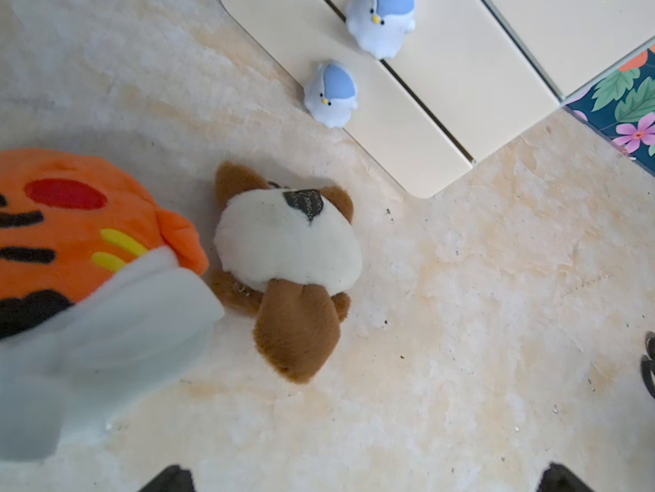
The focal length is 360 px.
how wide would u say the brown-and-white plush near (x=286, y=239) is
A rough figure will do.
69 mm

closer to camera: the brown-and-white plush near (x=286, y=239) or the orange plush near (x=29, y=257)?
The orange plush

Give me the depth of the brown plush near (x=296, y=313). A rough figure will do.
162 mm

